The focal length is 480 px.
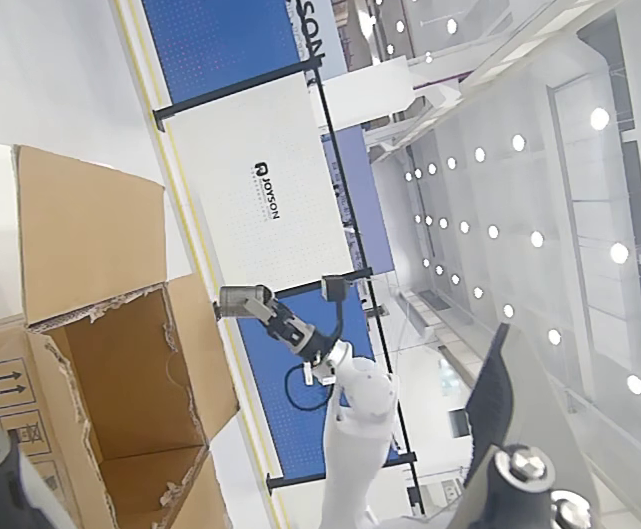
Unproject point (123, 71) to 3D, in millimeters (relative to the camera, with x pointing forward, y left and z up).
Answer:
(2805, 1161, 1144)

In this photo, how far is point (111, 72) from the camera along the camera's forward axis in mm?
2612

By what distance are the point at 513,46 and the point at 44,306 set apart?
5.999 metres

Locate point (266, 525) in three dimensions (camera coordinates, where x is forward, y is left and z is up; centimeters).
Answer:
(333.3, 38.6, -191.9)

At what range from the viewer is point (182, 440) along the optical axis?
1.992 feet

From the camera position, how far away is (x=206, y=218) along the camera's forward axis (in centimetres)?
324.7

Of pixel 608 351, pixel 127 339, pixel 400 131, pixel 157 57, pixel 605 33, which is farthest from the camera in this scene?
pixel 400 131

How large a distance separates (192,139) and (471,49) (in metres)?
4.142

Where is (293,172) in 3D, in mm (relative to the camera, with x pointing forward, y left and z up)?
(3174, 179, 593)

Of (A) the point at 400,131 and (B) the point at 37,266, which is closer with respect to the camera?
(B) the point at 37,266

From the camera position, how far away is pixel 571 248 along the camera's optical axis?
19.461ft

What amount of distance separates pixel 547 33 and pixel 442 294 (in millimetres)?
3754

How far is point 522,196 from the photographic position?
22.180ft

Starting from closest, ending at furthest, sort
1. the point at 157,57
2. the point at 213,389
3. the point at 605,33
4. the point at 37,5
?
the point at 213,389, the point at 37,5, the point at 157,57, the point at 605,33

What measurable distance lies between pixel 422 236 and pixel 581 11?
135.91 inches

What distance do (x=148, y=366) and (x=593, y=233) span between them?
6.031 metres

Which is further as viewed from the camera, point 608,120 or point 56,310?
point 608,120

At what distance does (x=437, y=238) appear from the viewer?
7623 mm

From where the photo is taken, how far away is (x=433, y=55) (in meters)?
6.030

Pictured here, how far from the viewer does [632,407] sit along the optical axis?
215.13 inches

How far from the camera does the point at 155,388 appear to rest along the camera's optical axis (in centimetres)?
60.2

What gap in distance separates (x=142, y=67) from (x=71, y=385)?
10.645 feet

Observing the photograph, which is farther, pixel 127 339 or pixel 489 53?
pixel 489 53
